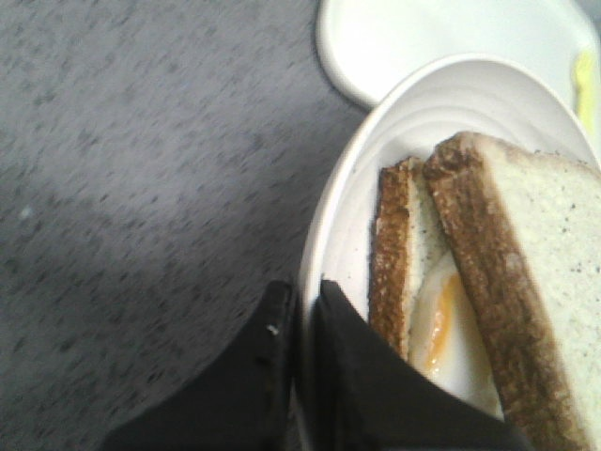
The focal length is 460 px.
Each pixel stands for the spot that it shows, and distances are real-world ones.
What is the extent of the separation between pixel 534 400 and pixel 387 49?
0.23 meters

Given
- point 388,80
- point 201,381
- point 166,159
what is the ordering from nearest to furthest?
point 201,381, point 166,159, point 388,80

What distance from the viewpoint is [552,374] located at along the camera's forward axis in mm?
140

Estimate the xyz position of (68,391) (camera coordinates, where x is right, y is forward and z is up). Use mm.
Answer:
(-77, 153, -62)

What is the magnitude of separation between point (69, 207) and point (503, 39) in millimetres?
391

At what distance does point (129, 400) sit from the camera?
16.1 cm

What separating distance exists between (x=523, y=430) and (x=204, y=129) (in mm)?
165

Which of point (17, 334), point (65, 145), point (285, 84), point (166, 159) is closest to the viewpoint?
point (17, 334)

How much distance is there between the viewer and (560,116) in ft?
0.63

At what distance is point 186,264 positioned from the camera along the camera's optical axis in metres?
0.18

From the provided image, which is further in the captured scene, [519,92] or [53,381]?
[519,92]

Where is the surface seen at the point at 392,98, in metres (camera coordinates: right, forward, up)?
(0.028, 0.142, 0.033)

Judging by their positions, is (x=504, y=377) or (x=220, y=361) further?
(x=504, y=377)

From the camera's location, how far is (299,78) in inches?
9.83

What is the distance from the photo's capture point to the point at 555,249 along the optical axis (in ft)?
0.52

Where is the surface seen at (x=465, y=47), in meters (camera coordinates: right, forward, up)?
(0.130, 0.369, 0.125)

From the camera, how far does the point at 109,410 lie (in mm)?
158

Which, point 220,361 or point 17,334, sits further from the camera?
point 17,334

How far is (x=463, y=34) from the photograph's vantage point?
37.1 centimetres

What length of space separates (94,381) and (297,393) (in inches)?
3.38

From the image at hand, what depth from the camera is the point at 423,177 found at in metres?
0.17

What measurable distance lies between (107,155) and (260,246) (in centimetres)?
7.4

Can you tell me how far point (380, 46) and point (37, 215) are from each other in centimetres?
22.7
